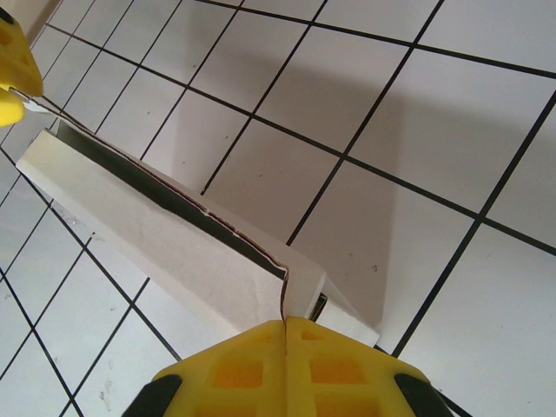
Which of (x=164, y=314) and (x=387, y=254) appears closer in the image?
(x=387, y=254)

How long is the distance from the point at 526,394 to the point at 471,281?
0.195ft

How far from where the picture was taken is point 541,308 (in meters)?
0.180

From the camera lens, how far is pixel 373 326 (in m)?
0.213

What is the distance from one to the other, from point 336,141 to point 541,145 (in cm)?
12.8

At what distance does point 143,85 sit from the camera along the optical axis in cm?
39.6

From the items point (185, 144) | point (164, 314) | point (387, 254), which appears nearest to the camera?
point (387, 254)

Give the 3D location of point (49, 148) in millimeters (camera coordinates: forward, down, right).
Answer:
(184, -35, -124)

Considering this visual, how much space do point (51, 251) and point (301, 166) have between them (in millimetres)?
304

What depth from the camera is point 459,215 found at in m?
0.210

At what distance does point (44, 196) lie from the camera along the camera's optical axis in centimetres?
41.9

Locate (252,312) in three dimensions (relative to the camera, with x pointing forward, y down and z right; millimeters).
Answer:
(108, 31, -8)

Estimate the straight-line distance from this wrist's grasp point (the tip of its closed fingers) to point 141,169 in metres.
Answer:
0.104

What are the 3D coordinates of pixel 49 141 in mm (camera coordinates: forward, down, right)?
(186, -39, -125)

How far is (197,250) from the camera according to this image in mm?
120

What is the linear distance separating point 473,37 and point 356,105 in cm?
9.1

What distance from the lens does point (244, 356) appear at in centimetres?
7.1

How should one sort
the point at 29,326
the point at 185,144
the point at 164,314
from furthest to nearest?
the point at 29,326
the point at 185,144
the point at 164,314

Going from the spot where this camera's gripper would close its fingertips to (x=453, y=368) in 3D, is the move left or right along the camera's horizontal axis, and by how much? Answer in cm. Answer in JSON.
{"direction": "right", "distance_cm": 9.6}

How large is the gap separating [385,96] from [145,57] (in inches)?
11.94

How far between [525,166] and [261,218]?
178 mm

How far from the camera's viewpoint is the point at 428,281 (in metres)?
0.207

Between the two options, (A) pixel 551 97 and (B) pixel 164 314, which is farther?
(B) pixel 164 314

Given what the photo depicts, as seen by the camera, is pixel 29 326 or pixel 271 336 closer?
pixel 271 336

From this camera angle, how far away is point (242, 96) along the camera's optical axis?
1.052 feet

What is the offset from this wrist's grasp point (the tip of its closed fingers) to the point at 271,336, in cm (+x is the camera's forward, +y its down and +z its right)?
(-1.4, -0.6, -0.4)

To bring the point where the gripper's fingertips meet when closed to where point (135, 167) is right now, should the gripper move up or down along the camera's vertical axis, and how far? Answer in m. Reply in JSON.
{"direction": "up", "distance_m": 0.055}
